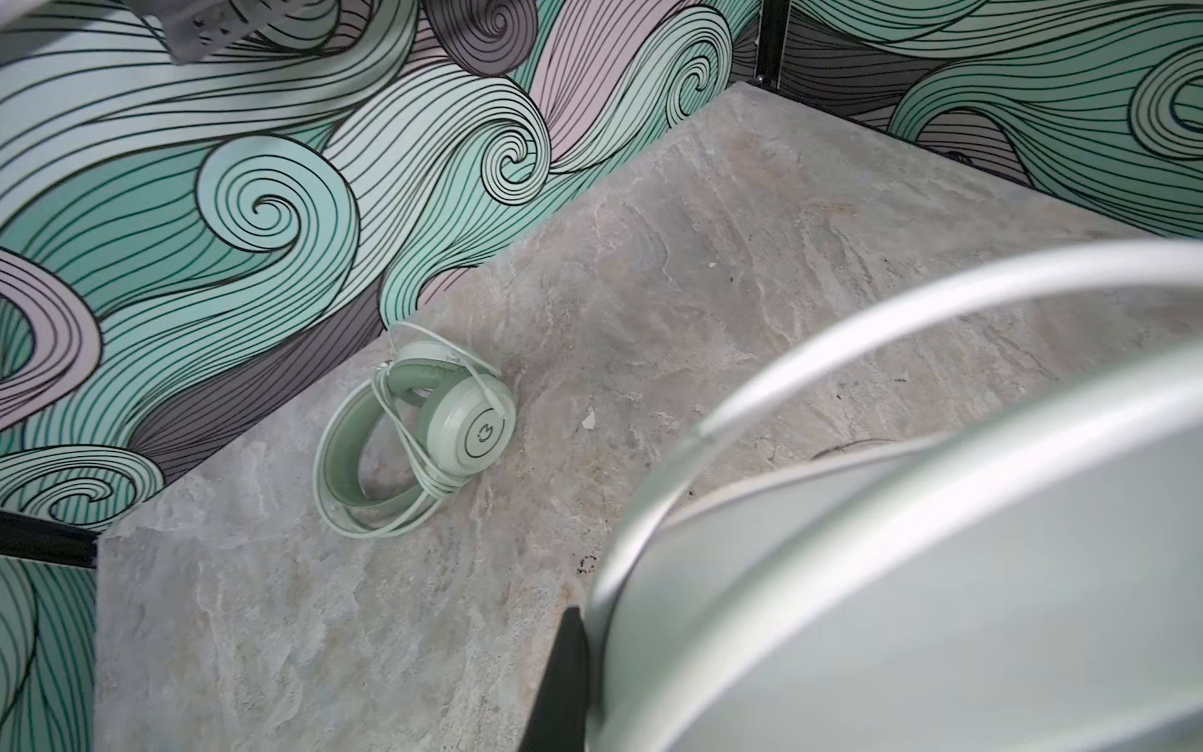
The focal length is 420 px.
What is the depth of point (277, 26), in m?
0.389
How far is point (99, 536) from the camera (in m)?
0.556
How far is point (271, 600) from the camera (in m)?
0.443
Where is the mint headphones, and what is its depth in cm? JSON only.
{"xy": [457, 442], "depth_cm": 39.5}
